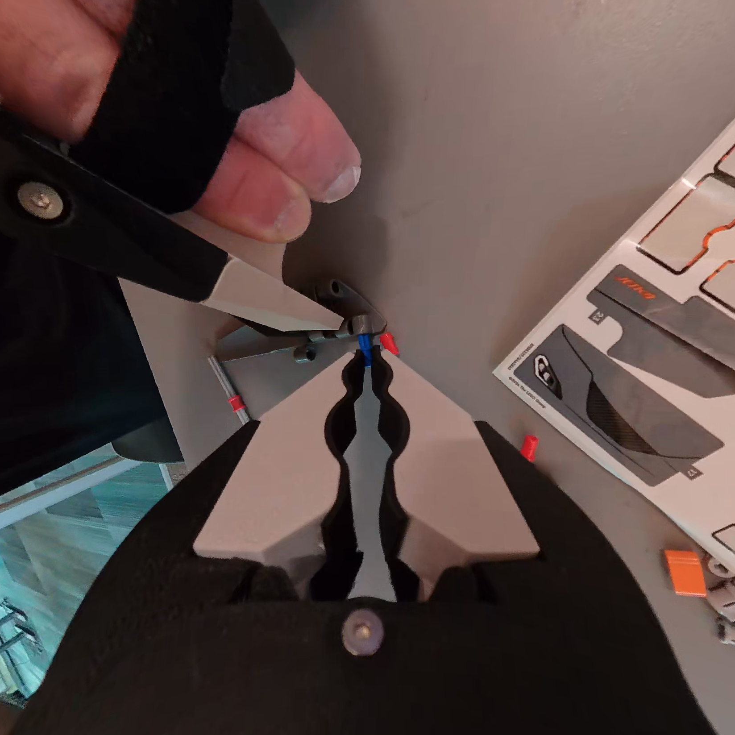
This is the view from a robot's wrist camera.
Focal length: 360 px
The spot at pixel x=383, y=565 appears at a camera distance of seven inches.
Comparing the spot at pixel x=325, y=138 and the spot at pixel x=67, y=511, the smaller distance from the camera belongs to the spot at pixel x=325, y=138.
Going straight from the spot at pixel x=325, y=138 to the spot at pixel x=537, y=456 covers five inches.
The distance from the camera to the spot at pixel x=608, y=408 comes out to five inches.
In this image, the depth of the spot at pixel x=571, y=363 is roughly five inches.
